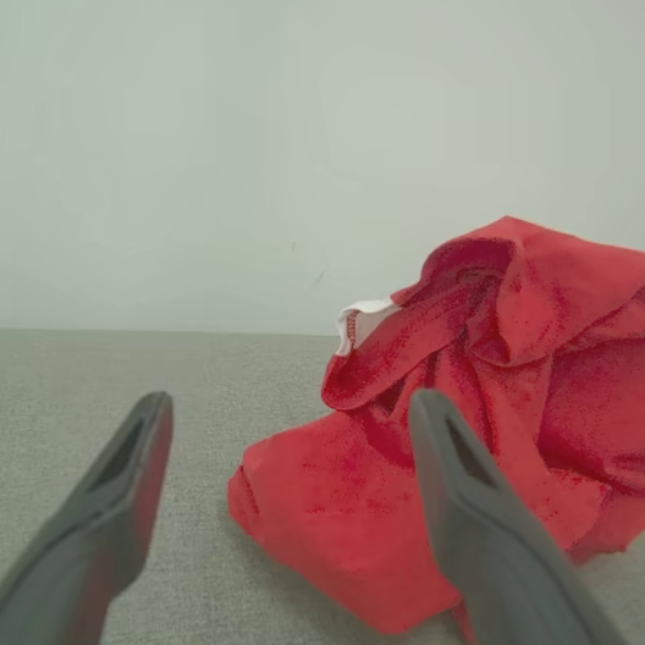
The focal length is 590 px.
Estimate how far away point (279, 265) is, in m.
0.63
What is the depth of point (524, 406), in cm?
24.3
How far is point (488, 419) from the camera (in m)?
0.24
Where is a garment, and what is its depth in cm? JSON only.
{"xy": [551, 324], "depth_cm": 24.2}
